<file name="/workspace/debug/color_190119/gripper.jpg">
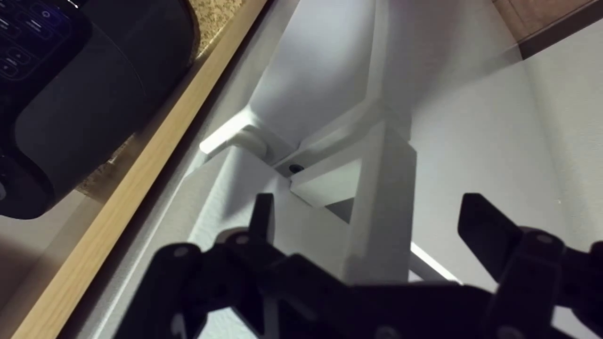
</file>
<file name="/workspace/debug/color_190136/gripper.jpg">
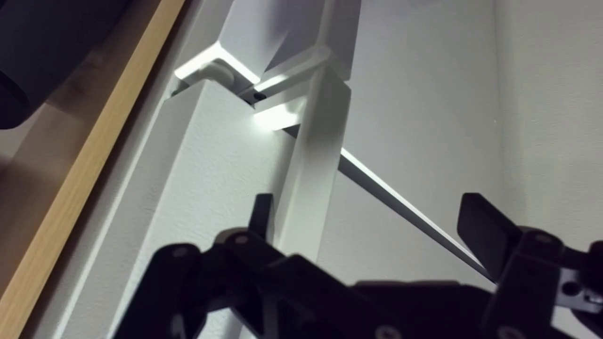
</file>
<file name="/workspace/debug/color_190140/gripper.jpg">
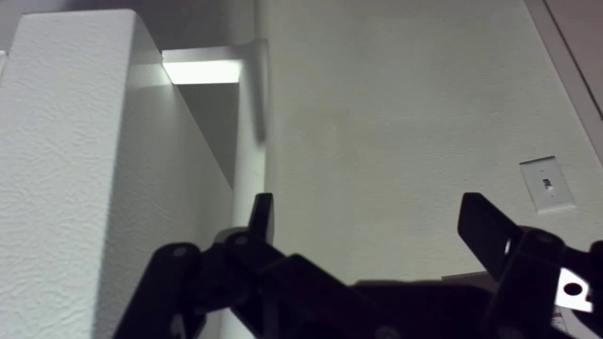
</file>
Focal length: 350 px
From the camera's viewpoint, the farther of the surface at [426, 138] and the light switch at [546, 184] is the surface at [426, 138].
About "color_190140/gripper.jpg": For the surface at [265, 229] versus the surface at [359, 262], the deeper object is the surface at [359, 262].
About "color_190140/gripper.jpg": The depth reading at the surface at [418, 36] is 102.7 centimetres.
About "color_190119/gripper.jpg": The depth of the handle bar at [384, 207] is 13.5 centimetres.
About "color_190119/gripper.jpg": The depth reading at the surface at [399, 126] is 17.7 centimetres.
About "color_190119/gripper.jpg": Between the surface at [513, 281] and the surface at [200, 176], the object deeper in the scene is the surface at [200, 176].
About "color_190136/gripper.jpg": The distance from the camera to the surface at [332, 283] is 8.7 centimetres.
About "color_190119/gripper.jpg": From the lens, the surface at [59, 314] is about 18.3 centimetres away.
